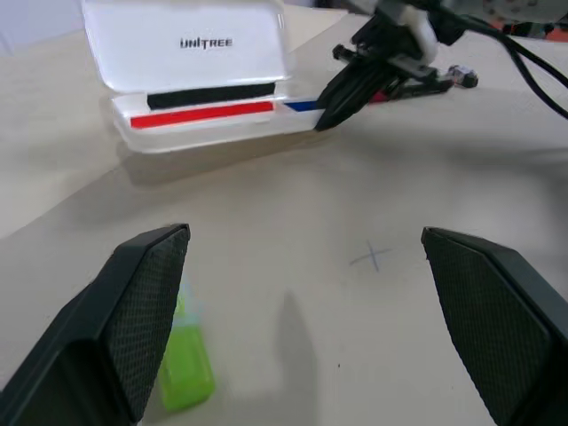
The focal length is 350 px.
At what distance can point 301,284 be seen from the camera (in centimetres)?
20.9

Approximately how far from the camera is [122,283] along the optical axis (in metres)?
0.065

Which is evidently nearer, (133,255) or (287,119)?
(133,255)

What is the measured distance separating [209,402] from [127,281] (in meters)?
0.118

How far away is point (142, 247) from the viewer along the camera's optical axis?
75 mm

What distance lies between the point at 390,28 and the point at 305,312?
22.6 centimetres

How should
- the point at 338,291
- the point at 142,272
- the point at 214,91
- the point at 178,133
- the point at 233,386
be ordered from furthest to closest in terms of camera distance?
the point at 214,91 > the point at 178,133 > the point at 338,291 > the point at 233,386 > the point at 142,272

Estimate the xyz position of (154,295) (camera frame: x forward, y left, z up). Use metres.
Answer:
(0.076, 0.028, -0.018)

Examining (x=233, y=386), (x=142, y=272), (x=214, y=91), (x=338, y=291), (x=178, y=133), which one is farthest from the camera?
(x=214, y=91)

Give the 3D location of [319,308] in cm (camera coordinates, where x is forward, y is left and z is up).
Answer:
(19.7, -2.1, -5.3)

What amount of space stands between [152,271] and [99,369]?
22mm

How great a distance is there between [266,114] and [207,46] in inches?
3.46

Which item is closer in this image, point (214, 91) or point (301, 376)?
point (301, 376)

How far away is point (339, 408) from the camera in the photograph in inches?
6.13

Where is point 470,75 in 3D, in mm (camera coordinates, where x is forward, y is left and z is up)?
(424, -231, 171)

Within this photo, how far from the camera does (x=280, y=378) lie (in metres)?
0.168

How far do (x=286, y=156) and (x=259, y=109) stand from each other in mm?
52

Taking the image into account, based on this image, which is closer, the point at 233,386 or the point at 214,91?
the point at 233,386

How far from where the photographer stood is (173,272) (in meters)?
0.090

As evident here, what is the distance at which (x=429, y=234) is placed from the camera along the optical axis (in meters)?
0.100

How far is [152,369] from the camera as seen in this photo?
0.073 meters

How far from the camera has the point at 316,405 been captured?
15.8 cm

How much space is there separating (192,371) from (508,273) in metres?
0.144
